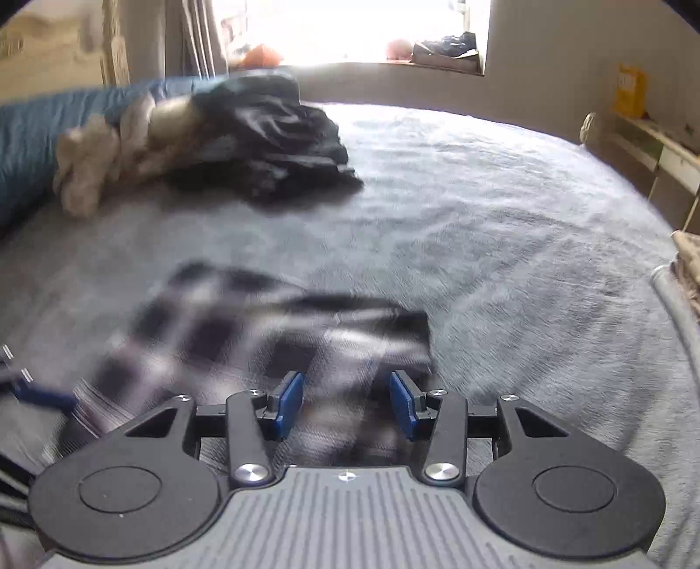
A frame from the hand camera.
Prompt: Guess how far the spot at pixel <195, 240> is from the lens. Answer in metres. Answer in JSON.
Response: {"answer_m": 0.344}

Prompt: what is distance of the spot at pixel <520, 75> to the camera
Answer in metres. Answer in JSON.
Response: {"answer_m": 1.158}

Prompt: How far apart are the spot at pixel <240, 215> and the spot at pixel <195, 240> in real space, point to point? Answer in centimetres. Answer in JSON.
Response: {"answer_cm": 6.7}

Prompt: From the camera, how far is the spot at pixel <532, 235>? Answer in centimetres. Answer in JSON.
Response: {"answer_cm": 34.7}

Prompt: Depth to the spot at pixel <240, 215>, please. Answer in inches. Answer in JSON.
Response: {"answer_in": 14.9}

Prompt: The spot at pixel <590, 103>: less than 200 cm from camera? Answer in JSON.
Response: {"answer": true}

